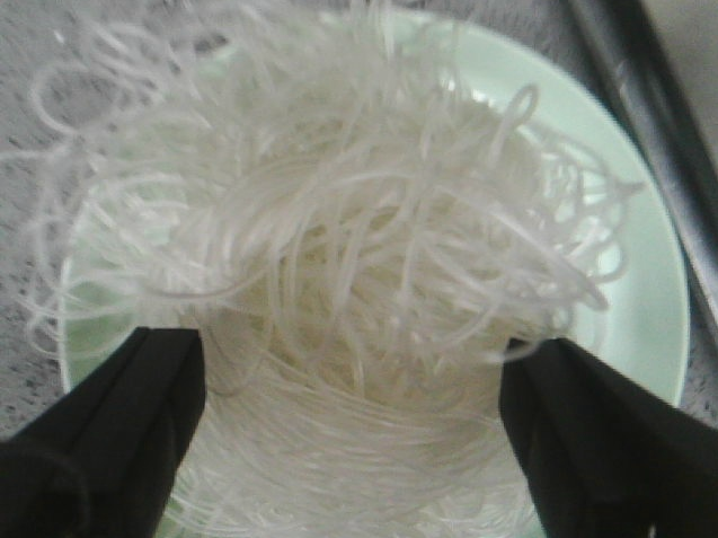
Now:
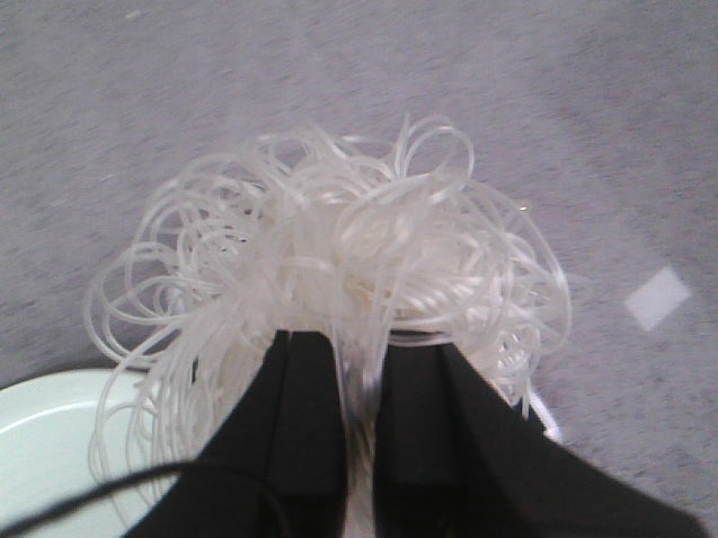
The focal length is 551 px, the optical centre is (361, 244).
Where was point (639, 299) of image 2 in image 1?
out of view
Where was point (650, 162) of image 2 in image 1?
out of view
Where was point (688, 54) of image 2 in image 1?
out of view
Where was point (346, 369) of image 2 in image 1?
moved
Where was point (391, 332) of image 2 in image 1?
moved
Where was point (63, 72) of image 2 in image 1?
out of view
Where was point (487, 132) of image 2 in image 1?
out of view
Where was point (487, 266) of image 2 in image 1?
moved
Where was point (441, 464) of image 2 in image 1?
on the gripper
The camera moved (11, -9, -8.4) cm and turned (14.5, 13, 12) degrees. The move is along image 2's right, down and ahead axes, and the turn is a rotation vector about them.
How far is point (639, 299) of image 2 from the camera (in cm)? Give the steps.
In image 1: out of view, so can't triangulate
Estimated depth ≈ 39.2 cm
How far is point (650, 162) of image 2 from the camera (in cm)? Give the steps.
In image 1: out of view, so can't triangulate
Estimated depth ≈ 44.4 cm
